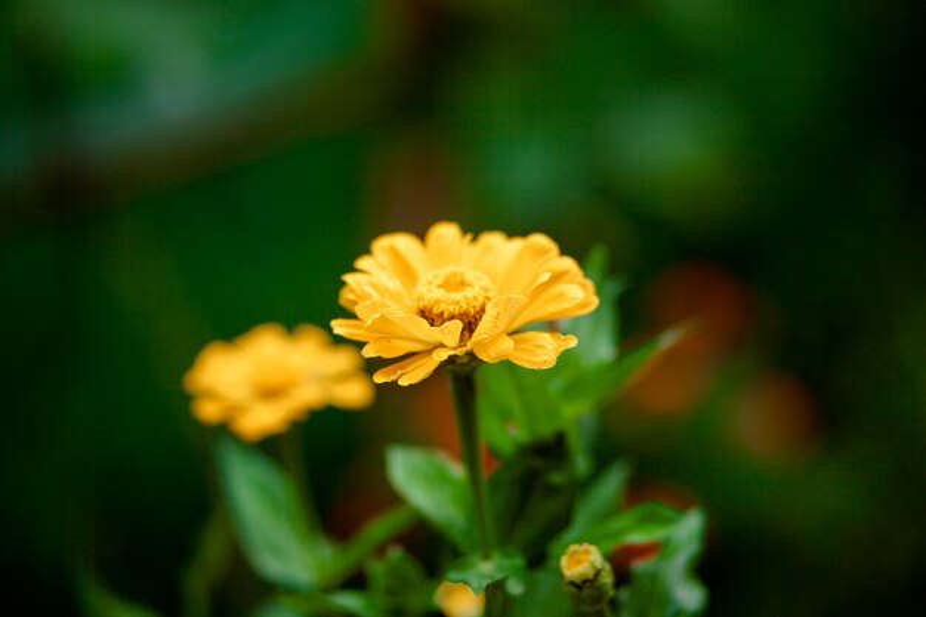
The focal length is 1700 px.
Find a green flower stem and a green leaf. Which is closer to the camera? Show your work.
Green flower stem: pixel (472, 452), depth ≈ 40.1 cm
Green leaf: pixel (269, 518), depth ≈ 48.7 cm
Depths: 40.1 < 48.7
Closer: green flower stem
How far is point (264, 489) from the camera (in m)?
0.50
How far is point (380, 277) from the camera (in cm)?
40.9
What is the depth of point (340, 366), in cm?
53.6
